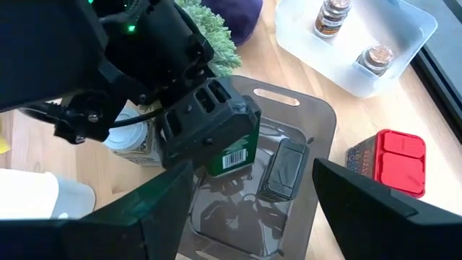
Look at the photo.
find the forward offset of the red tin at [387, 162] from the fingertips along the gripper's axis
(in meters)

Around 0.116 m to go.

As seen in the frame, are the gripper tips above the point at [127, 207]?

Yes.

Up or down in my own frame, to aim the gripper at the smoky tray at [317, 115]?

For pointing at the smoky tray at [317, 115], the required vertical shift in the tool frame is down.

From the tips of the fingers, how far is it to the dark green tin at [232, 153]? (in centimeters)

Around 13.8 cm to the dark green tin at [232, 153].

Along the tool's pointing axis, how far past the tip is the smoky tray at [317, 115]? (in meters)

0.168 m.

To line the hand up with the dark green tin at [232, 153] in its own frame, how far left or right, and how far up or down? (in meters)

In the gripper's frame, pointing the fingers straight at the dark green tin at [232, 153] calls for a shift of 0.009 m to the left and 0.053 m down.

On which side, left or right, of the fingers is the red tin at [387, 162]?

The red tin at [387, 162]? right.

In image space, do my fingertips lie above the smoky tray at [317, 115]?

No.

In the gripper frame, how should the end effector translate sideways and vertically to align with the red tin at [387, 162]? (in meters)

In the gripper's frame, pointing the fingers straight at the red tin at [387, 162] calls for a shift of 0.150 m to the right and 0.058 m down.

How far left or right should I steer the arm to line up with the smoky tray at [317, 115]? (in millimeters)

Should be 91 mm to the right.

